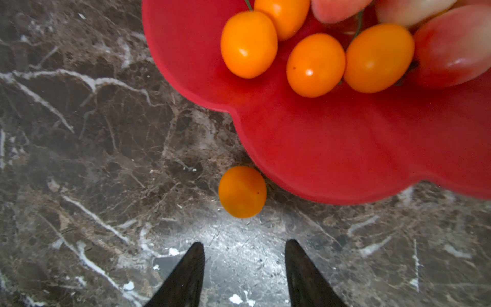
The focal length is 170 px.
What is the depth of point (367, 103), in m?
0.11
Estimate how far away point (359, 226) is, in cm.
12.3
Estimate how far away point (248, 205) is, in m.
0.11
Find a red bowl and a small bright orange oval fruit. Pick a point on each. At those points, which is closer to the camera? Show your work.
Red bowl: at (343, 147), depth ≈ 8.7 cm
Small bright orange oval fruit: at (243, 184), depth ≈ 10.8 cm
Depths: 8.7 < 10.8
Closer to the camera: red bowl
